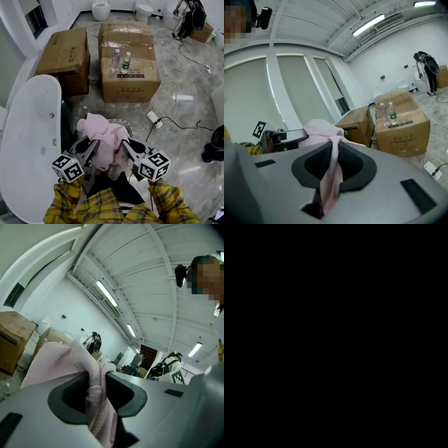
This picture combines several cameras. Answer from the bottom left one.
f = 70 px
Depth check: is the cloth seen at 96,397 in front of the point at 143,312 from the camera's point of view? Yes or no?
Yes
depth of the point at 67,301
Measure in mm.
The depth is 2476 millimeters.
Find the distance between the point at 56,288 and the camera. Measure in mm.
The camera is 1978 millimeters from the point at 56,288.
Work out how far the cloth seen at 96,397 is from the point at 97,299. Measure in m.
Looks like 3.481 meters.
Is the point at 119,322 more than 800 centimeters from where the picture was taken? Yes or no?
No
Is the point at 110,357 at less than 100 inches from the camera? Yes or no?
No
